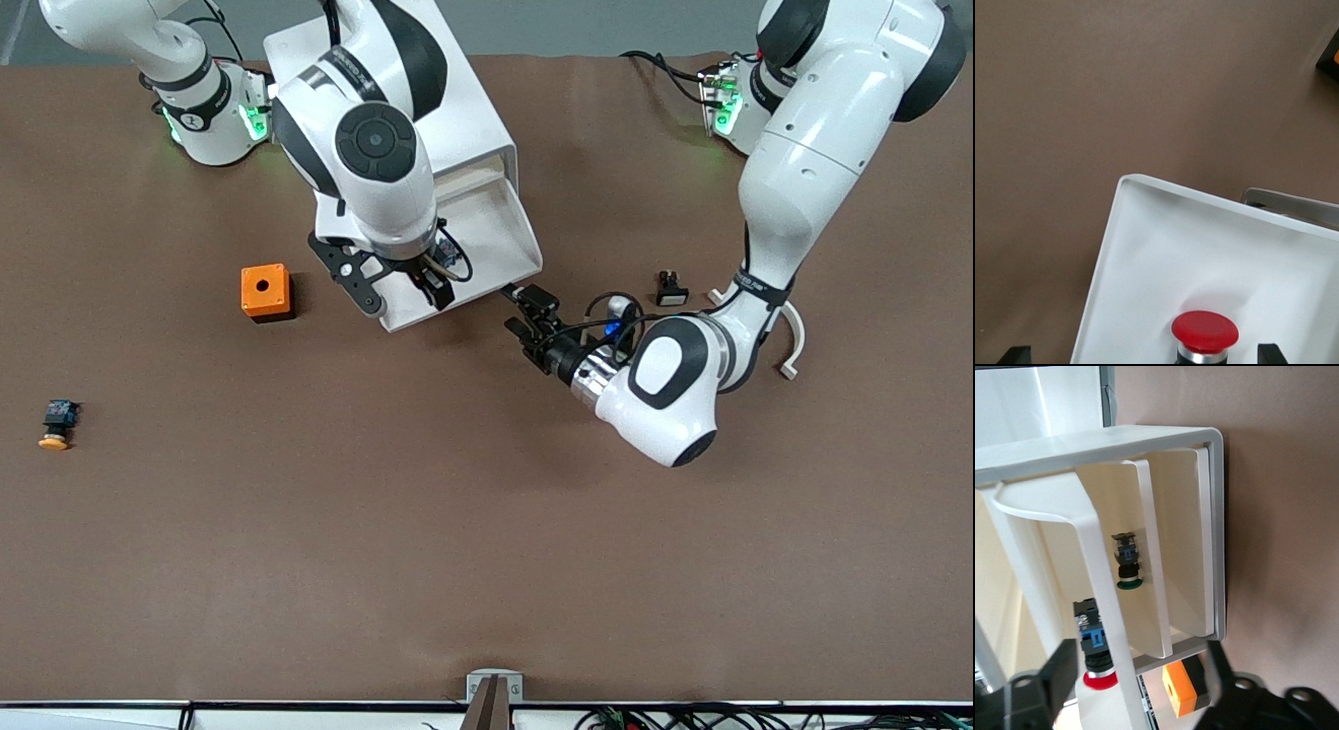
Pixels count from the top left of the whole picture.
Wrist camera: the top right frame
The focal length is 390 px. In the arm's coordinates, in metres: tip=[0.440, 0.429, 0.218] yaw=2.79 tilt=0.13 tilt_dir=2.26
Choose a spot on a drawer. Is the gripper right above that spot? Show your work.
Drawer: at (1139, 271)
Where the gripper would land: (1137, 292)
Error right in the image: about 0.002 m
Error up in the image: about 0.013 m
Image right, in the arm's axes = (cos(yaw), sin(yaw)) = (cos(2.79), sin(2.79)) = (-0.939, 0.344)
Image up, in the arm's axes = (-sin(yaw), cos(yaw)) = (-0.344, -0.939)
Move = error right * image right + error up * image up = 0.002 * (-0.939, 0.344) + 0.013 * (-0.344, -0.939) = (-0.006, -0.012) m
Goal = tip + move = (0.440, 0.429) + (-0.006, -0.012) = (0.434, 0.417) m
Distance to move = sqrt((-0.006)^2 + (-0.012)^2) = 0.013 m
Lined up (within 0.02 m)? 0.013 < 0.02, so yes
